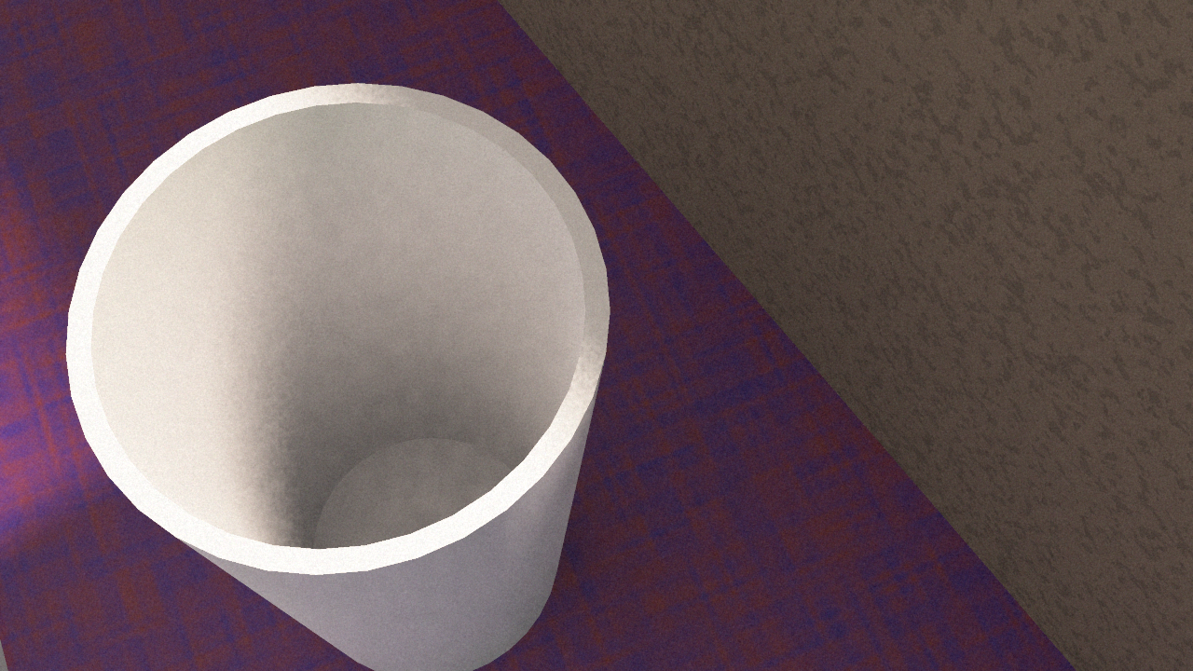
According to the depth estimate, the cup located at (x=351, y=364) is 10 in from the camera.
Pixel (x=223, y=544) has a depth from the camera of 7 in.
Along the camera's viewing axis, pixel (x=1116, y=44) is 7 in out.
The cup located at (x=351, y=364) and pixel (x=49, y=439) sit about 3 in from each other.
